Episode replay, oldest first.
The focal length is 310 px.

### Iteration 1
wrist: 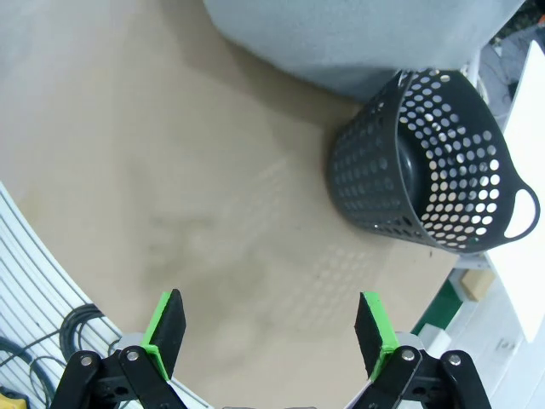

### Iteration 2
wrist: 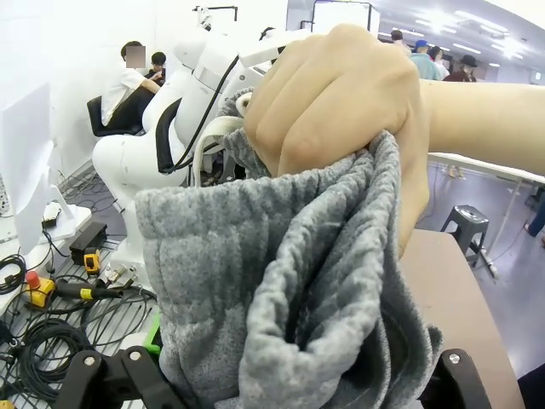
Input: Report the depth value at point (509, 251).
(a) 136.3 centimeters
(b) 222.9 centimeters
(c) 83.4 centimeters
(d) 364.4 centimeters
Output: b
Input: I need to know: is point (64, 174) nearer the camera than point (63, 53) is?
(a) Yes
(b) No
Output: b
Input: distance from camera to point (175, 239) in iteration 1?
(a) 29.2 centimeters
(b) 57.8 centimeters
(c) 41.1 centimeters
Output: c
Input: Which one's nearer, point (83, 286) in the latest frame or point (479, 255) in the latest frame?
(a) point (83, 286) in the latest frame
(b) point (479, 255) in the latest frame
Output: a
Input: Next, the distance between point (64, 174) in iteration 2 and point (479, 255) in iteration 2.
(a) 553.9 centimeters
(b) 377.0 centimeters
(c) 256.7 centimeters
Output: b
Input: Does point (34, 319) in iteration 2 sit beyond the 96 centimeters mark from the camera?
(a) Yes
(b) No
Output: b
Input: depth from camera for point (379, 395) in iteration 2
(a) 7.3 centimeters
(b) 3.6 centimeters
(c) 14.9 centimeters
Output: a
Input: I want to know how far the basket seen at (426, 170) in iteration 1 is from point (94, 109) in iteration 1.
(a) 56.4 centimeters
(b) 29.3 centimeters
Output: a
